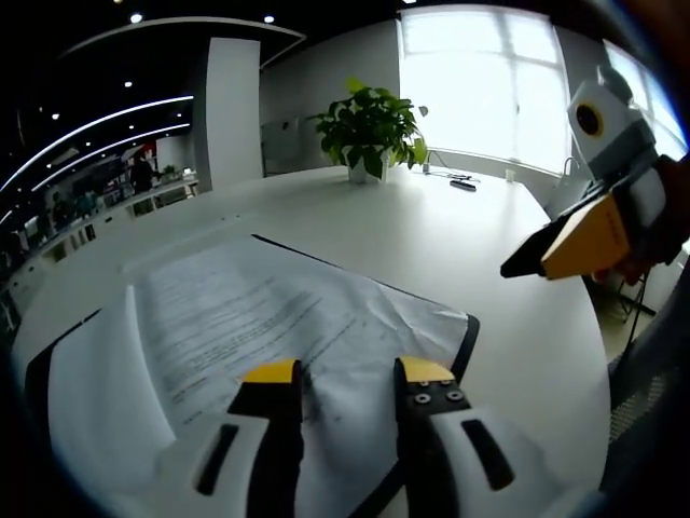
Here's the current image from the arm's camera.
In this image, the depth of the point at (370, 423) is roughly 9 centimeters.
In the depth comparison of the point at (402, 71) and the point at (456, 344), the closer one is the point at (456, 344).
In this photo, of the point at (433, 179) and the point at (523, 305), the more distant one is the point at (433, 179).
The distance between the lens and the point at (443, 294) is 19 centimeters.
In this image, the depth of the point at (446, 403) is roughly 7 centimeters.
